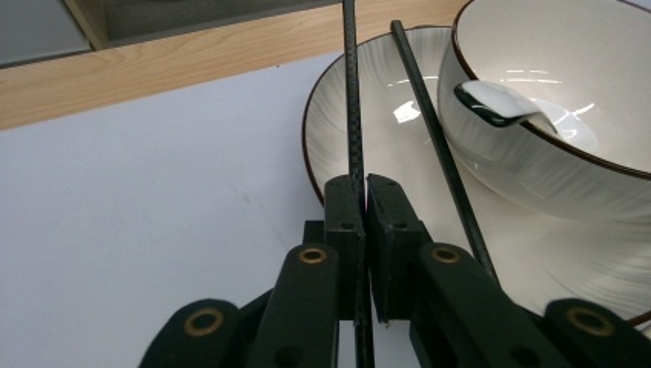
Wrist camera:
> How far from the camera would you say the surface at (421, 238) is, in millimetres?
72 millimetres
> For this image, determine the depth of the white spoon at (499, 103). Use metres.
0.086 metres
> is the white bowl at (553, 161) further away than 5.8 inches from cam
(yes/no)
No
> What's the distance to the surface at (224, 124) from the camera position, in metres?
0.200 metres
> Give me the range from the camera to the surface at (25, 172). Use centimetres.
17.8 centimetres
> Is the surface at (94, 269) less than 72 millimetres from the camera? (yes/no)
No
